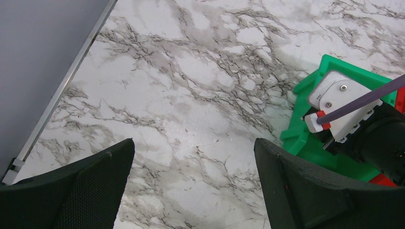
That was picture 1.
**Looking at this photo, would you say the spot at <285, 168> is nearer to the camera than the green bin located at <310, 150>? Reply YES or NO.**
YES

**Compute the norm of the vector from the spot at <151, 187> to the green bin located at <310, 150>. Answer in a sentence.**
A straight line from the spot at <151, 187> to the green bin located at <310, 150> would be 10.9 inches long.

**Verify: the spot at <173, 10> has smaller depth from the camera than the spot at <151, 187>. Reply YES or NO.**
NO

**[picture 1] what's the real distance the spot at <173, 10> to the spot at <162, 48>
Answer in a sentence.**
From the spot at <173, 10> to the spot at <162, 48> it is 3.3 inches.

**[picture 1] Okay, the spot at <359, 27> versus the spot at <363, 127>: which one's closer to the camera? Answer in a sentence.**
Between the spot at <359, 27> and the spot at <363, 127>, the one more in the foreground is the spot at <363, 127>.

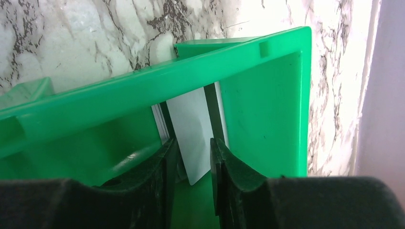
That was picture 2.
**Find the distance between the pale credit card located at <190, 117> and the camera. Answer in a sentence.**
Relative to the camera, the pale credit card located at <190, 117> sits at a depth of 6.3 inches.

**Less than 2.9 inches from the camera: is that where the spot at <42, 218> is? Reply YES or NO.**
YES

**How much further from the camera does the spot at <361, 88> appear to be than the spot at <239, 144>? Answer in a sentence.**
The camera's distance to the spot at <361, 88> is greater than its distance to the spot at <239, 144> by 6.8 inches.

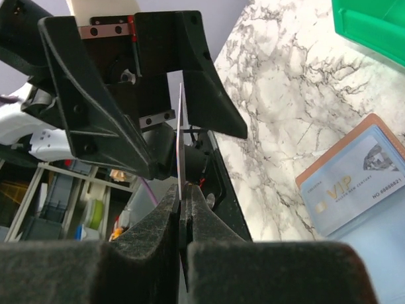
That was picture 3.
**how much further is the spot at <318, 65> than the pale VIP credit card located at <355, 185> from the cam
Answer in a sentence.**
From the camera, the spot at <318, 65> is more distant than the pale VIP credit card located at <355, 185> by 4.0 inches.

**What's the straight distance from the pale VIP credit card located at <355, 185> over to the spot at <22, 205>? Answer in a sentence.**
The distance of the pale VIP credit card located at <355, 185> from the spot at <22, 205> is about 100.0 inches.

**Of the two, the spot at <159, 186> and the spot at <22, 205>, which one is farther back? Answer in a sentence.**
Comparing the spot at <22, 205> and the spot at <159, 186>, the more distant object is the spot at <22, 205>.

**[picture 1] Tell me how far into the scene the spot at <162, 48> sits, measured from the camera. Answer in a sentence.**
Measured from the camera, the spot at <162, 48> is 14.9 inches away.

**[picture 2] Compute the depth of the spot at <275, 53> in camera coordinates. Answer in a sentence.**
The depth of the spot at <275, 53> is 3.6 inches.

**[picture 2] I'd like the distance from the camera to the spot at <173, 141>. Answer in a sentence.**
The spot at <173, 141> has a depth from the camera of 5.3 inches.

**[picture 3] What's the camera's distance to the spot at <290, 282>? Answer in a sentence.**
The spot at <290, 282> lies at roughly 1.2 inches from the camera.

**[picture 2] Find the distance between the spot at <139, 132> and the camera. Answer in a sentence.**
The depth of the spot at <139, 132> is 5.8 inches.

